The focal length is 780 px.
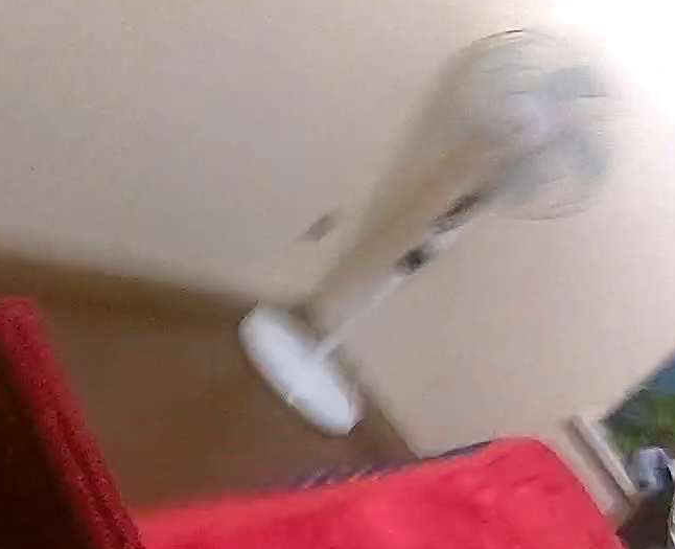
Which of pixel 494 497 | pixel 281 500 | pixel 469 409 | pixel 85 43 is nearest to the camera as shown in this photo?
pixel 281 500

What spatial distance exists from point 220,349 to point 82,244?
0.445 m

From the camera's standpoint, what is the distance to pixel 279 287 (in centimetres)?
206.1

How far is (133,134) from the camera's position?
130.6 cm

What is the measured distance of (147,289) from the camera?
167.4cm

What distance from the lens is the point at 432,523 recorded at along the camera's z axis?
628 millimetres

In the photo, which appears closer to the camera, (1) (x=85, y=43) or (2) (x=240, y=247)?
(1) (x=85, y=43)

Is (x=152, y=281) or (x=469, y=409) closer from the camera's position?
(x=152, y=281)

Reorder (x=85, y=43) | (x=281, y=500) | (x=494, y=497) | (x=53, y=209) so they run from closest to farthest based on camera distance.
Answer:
(x=281, y=500), (x=494, y=497), (x=85, y=43), (x=53, y=209)

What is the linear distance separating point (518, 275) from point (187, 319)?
867mm

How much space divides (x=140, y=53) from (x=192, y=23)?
0.335 ft

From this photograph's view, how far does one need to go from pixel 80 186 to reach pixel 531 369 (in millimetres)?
1258

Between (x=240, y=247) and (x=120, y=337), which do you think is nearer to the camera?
(x=120, y=337)

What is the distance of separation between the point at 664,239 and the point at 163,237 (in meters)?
1.249

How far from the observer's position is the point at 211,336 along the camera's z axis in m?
1.748

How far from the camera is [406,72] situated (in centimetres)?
173.1

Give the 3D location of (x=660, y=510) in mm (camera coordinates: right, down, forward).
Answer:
(850, 541, 1798)

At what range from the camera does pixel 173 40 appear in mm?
1220

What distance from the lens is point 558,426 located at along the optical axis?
2.001 m

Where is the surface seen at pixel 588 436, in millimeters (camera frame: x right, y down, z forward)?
(682, 394, 1968)

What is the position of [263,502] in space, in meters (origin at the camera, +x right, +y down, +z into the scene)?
(-0.041, 0.133, 0.443)

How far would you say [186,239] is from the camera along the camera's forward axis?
5.398ft

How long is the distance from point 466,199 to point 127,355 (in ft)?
3.103
